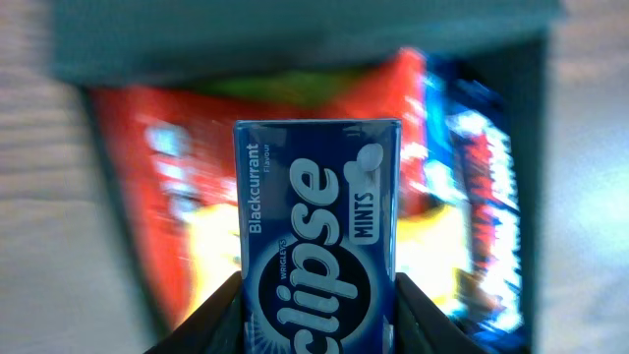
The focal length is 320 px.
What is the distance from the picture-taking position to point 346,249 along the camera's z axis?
7.2 centimetres

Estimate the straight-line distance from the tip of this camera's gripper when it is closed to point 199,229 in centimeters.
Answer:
7.2

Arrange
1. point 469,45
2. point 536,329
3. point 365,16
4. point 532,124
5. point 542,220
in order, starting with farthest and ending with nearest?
point 536,329
point 542,220
point 532,124
point 469,45
point 365,16

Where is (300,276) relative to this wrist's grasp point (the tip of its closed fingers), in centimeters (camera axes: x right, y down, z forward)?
(-0.3, -1.1, -2.2)

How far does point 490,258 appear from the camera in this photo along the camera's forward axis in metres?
0.169

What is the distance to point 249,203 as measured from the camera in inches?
2.84

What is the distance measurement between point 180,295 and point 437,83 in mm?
164

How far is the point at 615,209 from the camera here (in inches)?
10.59

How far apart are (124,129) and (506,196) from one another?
0.184 metres

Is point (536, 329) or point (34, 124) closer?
point (34, 124)

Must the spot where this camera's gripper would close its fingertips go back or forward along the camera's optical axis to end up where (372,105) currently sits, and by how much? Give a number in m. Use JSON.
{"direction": "forward", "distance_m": 0.060}

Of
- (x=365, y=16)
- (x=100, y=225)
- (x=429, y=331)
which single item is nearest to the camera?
(x=429, y=331)

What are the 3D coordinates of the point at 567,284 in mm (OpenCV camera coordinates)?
(220, 94, 277)

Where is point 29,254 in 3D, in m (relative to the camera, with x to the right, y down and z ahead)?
(-0.169, 0.045, 0.186)

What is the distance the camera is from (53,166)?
0.586 ft

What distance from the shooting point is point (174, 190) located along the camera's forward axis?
0.141m

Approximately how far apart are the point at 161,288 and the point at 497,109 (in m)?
0.186

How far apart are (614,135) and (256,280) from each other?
313mm

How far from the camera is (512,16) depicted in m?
0.131

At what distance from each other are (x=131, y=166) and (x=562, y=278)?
0.336 m

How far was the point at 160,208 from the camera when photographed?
14.0cm

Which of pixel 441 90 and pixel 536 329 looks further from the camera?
pixel 536 329

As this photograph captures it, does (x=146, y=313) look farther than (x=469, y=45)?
Yes

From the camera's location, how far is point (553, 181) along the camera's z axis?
0.250 m

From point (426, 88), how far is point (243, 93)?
94mm

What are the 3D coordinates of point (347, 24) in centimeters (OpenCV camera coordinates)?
(1.2, -6.1, 12.7)

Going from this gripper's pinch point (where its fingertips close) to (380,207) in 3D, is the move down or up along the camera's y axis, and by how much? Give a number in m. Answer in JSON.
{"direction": "up", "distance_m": 0.027}
